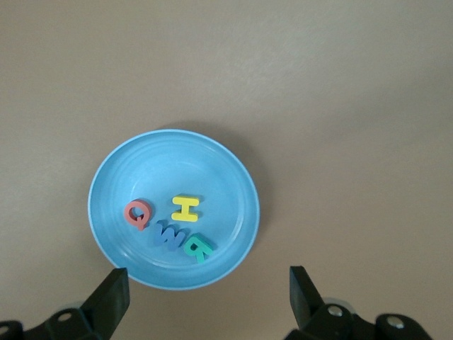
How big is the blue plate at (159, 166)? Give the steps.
Real span ≈ 19.8 cm
Edges: (88, 209), (259, 209)
Apparent span = 259 − 88 = 171 px
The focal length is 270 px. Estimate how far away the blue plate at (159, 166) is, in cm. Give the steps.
Depth = focal length × real span ÷ apparent span = 270 × 19.8 ÷ 171 = 31.3 cm
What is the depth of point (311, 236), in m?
0.352
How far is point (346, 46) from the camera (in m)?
0.302
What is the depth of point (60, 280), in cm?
36.4
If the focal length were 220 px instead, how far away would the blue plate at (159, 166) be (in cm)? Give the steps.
Depth = focal length × real span ÷ apparent span = 220 × 19.8 ÷ 171 = 25.5 cm
